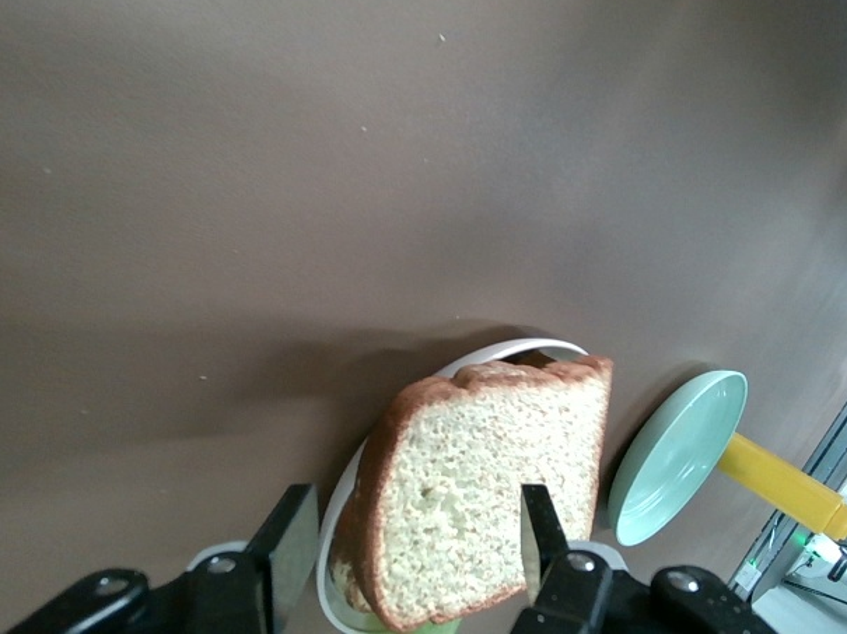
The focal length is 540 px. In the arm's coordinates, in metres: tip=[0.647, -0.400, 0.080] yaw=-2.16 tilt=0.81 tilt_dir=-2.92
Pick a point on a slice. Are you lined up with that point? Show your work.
Slice: pixel (427, 535)
Where the gripper would land, going straight down: (302, 367)
Offset right in the image ~ 0.016 m
Offset up in the image ~ -0.056 m
Image right, in the arm's axes = (cos(yaw), sin(yaw)) = (cos(-2.16), sin(-2.16)) = (-0.556, -0.831)
Image up, in the arm's axes = (-sin(yaw), cos(yaw)) = (0.831, -0.556)
Move = offset right * image right + offset up * image up = 0.016 * (-0.556, -0.831) + (-0.056) * (0.831, -0.556) = (-0.055, 0.018) m
Goal = tip + move = (0.647, -0.400) + (-0.055, 0.018) = (0.592, -0.382) m
Length of the move = sqrt((-0.055)**2 + 0.018**2) = 0.058 m
Lined up (within 0.02 m)? 0.058 >= 0.02, so no
